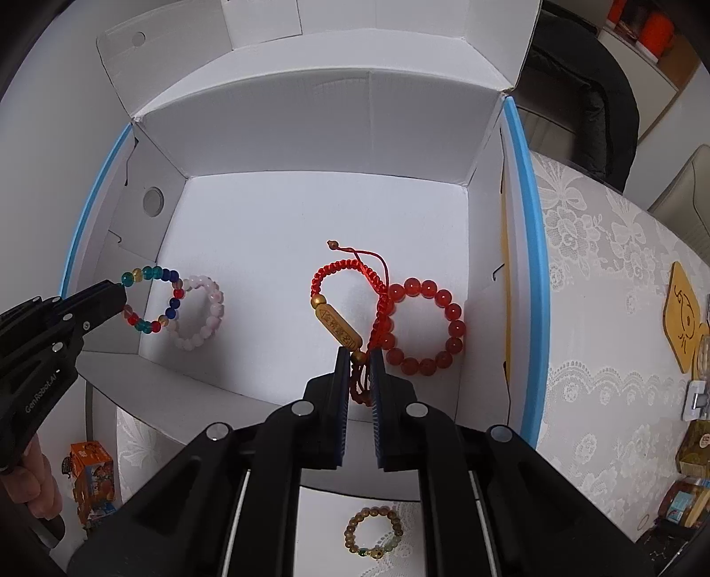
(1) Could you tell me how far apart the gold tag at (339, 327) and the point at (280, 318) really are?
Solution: 0.106 metres
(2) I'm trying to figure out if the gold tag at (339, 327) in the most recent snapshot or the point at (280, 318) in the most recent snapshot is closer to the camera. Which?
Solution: the gold tag at (339, 327) in the most recent snapshot
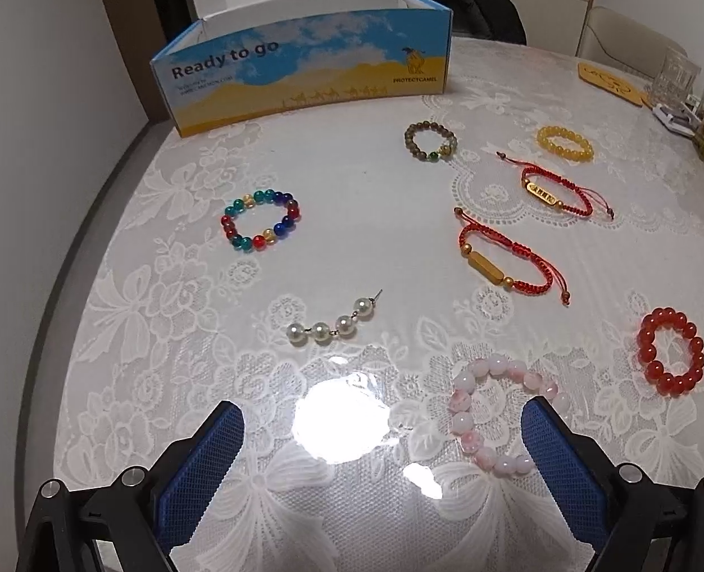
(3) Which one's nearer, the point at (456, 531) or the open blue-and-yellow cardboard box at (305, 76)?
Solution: the point at (456, 531)
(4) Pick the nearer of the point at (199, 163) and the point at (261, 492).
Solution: the point at (261, 492)
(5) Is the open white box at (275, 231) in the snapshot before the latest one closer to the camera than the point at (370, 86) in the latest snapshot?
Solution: yes
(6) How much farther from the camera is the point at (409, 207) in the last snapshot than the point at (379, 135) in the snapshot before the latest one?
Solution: 0.072 metres
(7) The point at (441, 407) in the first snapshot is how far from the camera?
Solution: 0.197 metres
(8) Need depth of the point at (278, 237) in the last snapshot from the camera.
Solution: 0.262 metres
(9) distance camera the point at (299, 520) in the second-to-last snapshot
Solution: 0.181 metres
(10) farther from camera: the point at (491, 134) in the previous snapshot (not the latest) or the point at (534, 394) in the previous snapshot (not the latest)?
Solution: the point at (491, 134) in the previous snapshot (not the latest)
